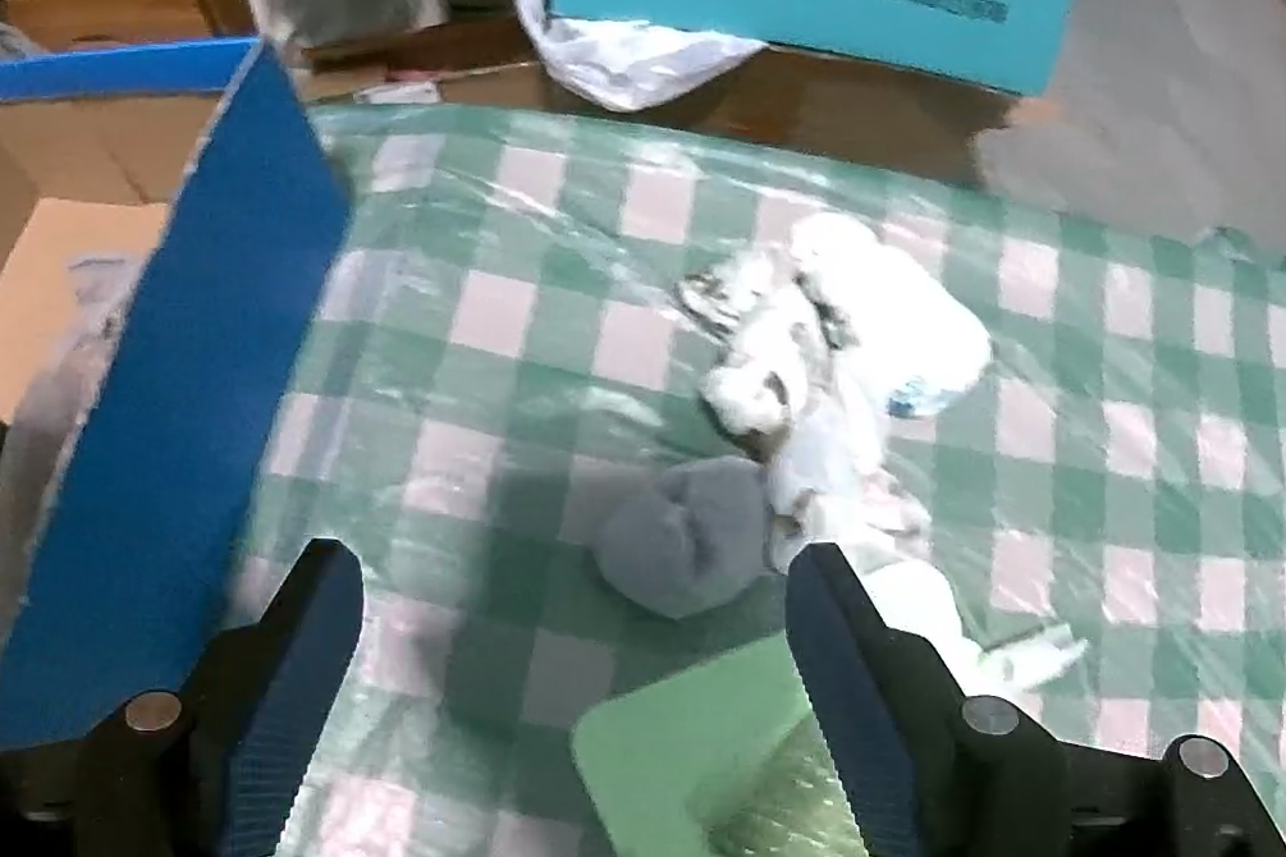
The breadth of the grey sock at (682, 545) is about 63 mm.
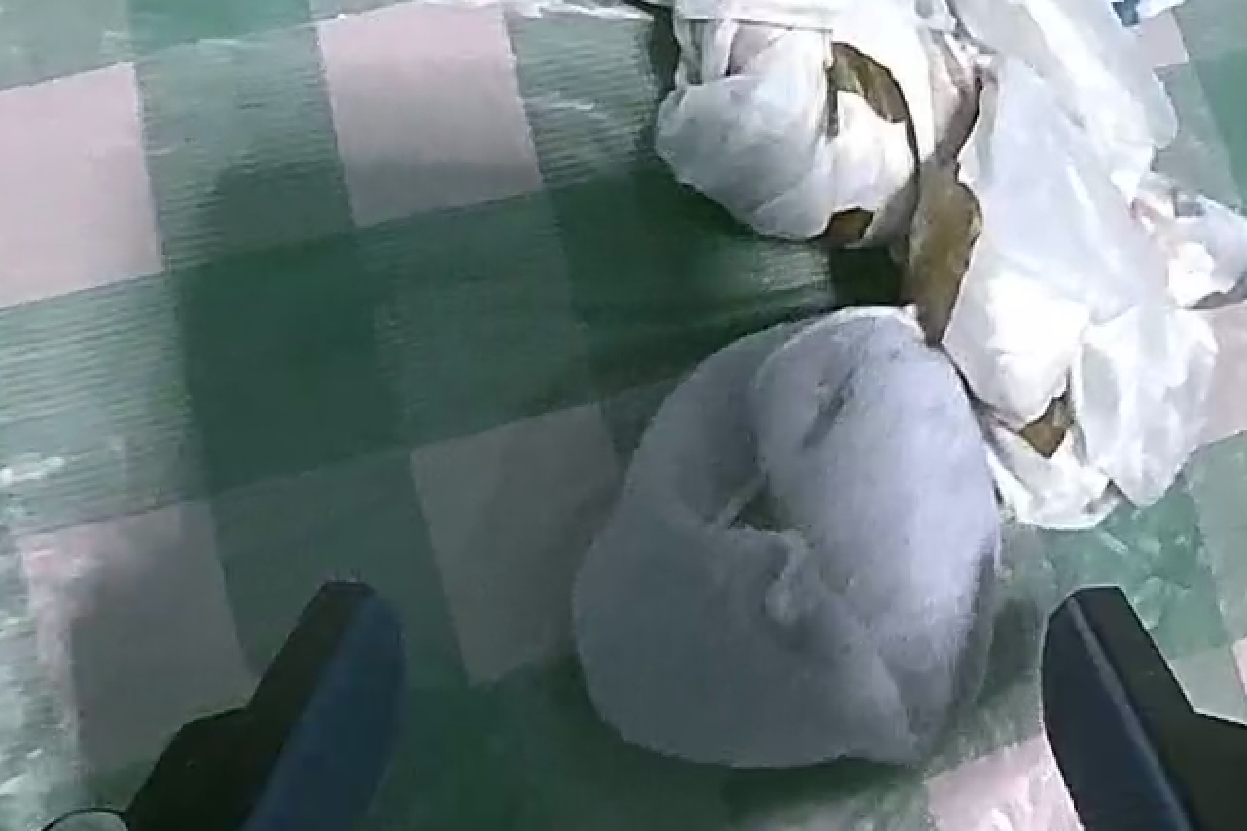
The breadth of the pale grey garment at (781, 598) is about 50 mm.
